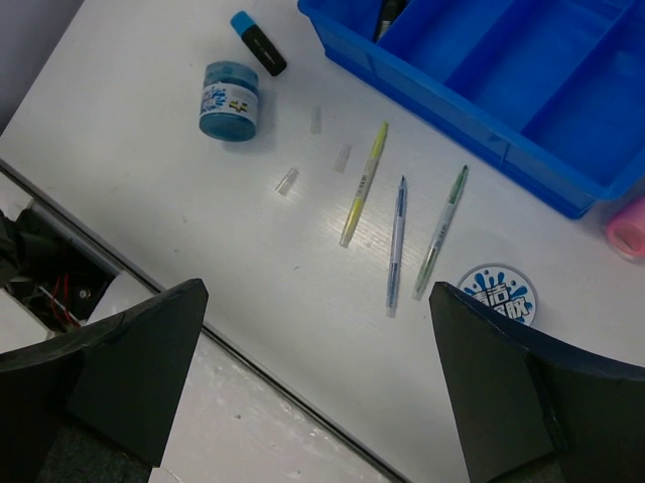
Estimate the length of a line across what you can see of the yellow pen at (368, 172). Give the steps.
Actual span ≈ 14.3 cm
Endpoints: (343, 245), (386, 123)
Span in the image = sqrt((386 - 343)^2 + (245 - 123)^2) = 129 px
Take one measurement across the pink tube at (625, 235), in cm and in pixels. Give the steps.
Actual span ≈ 4.4 cm
Endpoints: (625, 207), (625, 257)
Span in the image = 257 - 207 = 50 px
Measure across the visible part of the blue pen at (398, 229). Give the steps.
Actual span ≈ 14.6 cm
Endpoints: (390, 316), (404, 177)
Span in the image = sqrt((404 - 390)^2 + (316 - 177)^2) = 140 px
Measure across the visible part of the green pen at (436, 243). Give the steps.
Actual span ≈ 14.2 cm
Endpoints: (415, 298), (466, 166)
Span in the image = sqrt((466 - 415)^2 + (298 - 166)^2) = 142 px
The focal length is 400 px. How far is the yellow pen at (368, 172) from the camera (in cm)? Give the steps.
Depth = focal length * actual span / span in the image = 400 * 14.3 / 129 = 44.3 cm
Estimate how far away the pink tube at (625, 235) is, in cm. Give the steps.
Depth = focal length * actual span / span in the image = 400 * 4.4 / 50 = 35.2 cm
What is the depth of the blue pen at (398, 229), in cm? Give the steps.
Depth = focal length * actual span / span in the image = 400 * 14.6 / 140 = 41.7 cm
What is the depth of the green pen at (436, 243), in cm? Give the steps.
Depth = focal length * actual span / span in the image = 400 * 14.2 / 142 = 40.0 cm
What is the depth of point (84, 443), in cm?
7.8
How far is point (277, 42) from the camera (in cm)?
50.0
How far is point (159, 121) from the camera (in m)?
0.531
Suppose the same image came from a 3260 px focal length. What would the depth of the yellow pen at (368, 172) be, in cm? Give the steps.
Depth = focal length * actual span / span in the image = 3260 * 14.3 / 129 = 361.4 cm
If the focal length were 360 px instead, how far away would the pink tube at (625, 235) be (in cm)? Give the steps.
Depth = focal length * actual span / span in the image = 360 * 4.4 / 50 = 31.7 cm
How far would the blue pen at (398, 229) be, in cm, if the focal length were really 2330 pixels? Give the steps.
Depth = focal length * actual span / span in the image = 2330 * 14.6 / 140 = 243.0 cm
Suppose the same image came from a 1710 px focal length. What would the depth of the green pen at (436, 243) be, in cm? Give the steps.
Depth = focal length * actual span / span in the image = 1710 * 14.2 / 142 = 171.0 cm
